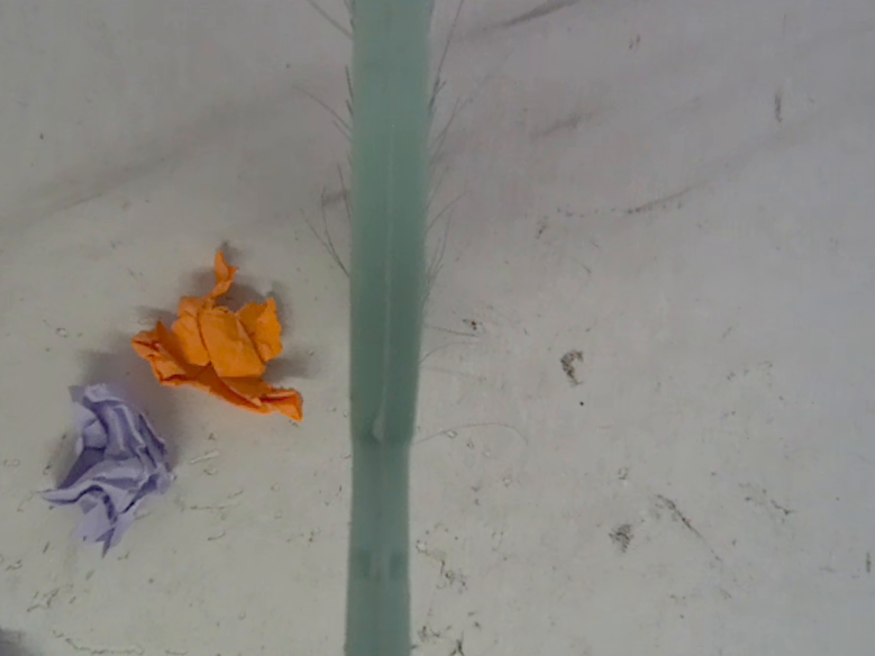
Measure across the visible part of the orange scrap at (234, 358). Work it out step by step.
Physical size ≈ 4.5 cm
Edges: (180, 305), (297, 421)
Size in pixels = √((297 − 180)² + (421 − 305)²) = 165 px
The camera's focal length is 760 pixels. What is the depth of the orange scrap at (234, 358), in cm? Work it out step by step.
Depth = focal length × physical size ÷ size in pixels = 760 × 4.5 ÷ 165 = 20.7 cm
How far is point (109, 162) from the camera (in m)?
0.216
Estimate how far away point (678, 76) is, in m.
0.264
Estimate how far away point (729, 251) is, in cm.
26.6
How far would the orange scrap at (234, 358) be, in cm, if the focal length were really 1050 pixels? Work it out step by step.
Depth = focal length × physical size ÷ size in pixels = 1050 × 4.5 ÷ 165 = 28.6 cm
